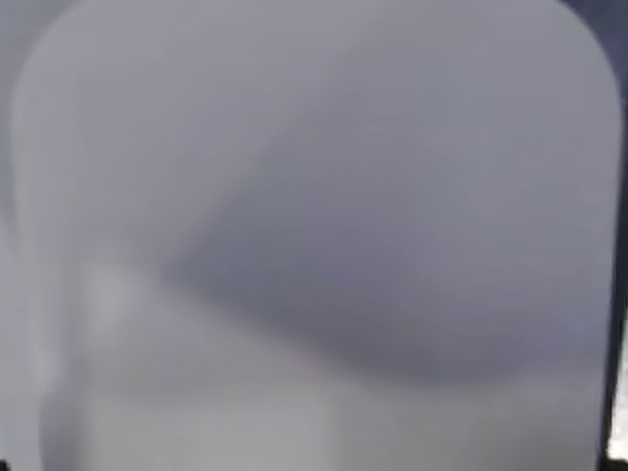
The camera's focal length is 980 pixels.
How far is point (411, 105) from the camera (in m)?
0.100
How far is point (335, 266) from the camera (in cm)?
10.4
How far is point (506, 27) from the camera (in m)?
0.099
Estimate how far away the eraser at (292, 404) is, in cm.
10.6
